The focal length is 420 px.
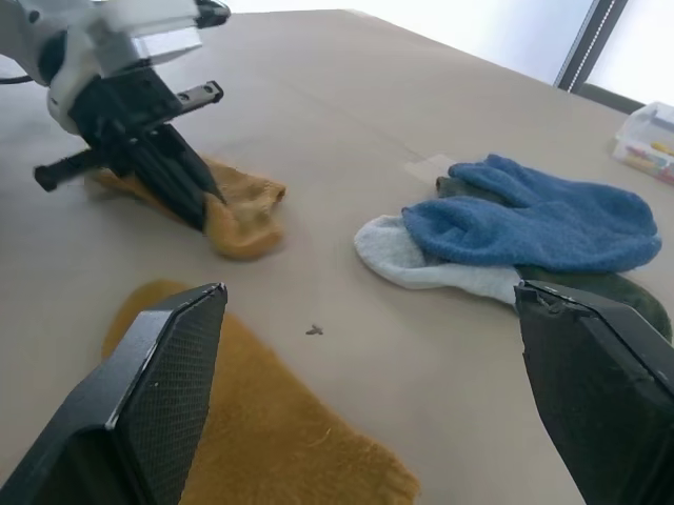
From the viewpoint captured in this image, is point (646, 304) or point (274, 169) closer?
point (646, 304)

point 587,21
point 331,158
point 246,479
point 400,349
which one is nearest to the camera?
point 246,479

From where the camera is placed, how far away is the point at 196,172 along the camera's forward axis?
0.877 feet

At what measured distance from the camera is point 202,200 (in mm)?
261

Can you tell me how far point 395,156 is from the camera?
15.28 inches

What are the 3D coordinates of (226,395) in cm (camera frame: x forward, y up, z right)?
(17.5, -6.1, -4.4)

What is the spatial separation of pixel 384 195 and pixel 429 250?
10.0cm

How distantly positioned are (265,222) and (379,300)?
0.089 meters

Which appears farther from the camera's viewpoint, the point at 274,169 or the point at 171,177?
the point at 274,169

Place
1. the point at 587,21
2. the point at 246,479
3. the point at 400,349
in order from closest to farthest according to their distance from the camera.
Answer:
the point at 246,479 → the point at 400,349 → the point at 587,21

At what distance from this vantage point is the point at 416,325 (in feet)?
0.758

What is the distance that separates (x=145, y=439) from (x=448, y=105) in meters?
0.530

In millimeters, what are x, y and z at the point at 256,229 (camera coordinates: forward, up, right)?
(263, 14, -48)

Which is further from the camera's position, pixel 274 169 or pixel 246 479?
pixel 274 169

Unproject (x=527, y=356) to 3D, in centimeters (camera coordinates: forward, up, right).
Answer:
(9.3, -2.3, 4.4)

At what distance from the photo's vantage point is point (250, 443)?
0.161 metres

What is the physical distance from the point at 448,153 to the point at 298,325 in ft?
0.878

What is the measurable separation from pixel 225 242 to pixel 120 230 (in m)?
0.072

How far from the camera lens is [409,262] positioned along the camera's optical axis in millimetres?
250

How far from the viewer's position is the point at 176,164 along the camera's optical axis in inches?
10.28

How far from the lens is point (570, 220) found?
0.954 feet

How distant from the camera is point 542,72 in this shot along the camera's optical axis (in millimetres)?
828
